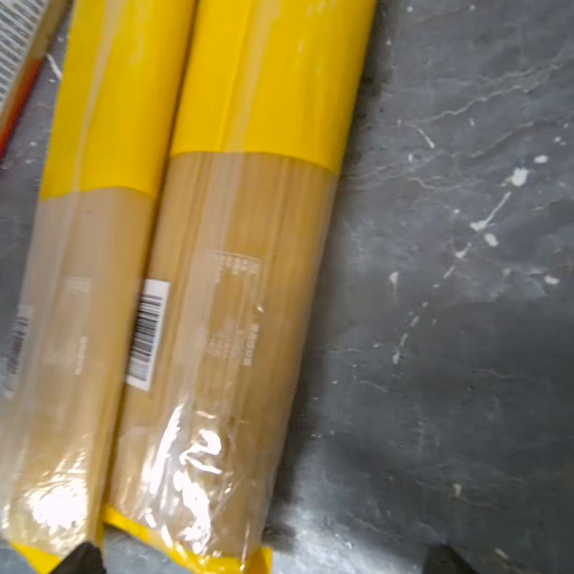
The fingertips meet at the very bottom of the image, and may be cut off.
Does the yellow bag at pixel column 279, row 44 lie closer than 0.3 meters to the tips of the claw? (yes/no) yes
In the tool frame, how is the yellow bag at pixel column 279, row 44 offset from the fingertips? 0.007 meters right, 0.110 meters up, 0.104 meters forward
